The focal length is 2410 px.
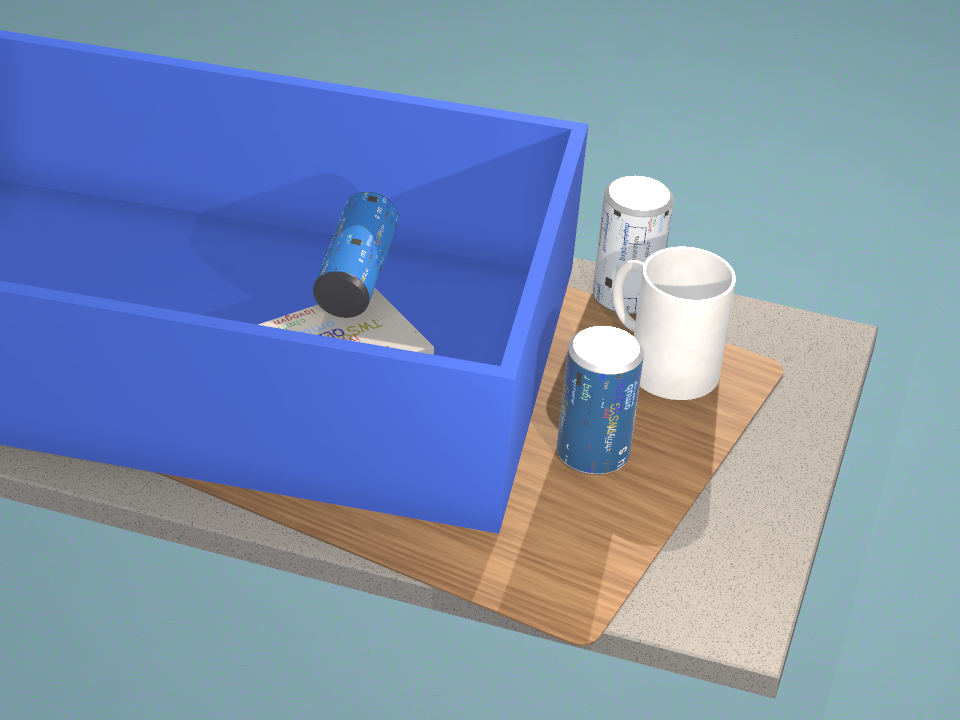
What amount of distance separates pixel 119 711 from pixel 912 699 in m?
0.924

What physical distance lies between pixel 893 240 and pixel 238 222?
4.783ft

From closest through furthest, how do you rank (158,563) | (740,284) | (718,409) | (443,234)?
(718,409) < (443,234) < (158,563) < (740,284)

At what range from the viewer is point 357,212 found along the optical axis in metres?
2.251

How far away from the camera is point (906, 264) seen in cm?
353.0

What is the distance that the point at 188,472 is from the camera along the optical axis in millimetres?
2091

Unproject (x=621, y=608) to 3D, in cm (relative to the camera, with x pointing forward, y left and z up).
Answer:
(200.7, -11.8, -20.7)

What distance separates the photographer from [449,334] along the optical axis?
227.6cm

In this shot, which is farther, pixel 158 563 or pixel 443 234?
pixel 158 563

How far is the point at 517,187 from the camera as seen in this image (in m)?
2.314

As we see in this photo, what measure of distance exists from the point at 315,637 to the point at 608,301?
2.378 ft

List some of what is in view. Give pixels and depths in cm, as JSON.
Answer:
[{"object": "mug", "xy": [679, 319], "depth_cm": 217.0}]

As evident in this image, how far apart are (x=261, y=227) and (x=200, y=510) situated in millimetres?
418

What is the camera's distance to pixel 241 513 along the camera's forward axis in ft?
6.781

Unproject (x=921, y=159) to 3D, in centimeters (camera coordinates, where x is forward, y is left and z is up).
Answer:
(375.7, -69.0, 31.3)

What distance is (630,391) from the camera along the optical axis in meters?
2.083

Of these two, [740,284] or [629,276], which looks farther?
[740,284]

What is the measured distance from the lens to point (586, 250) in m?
3.503
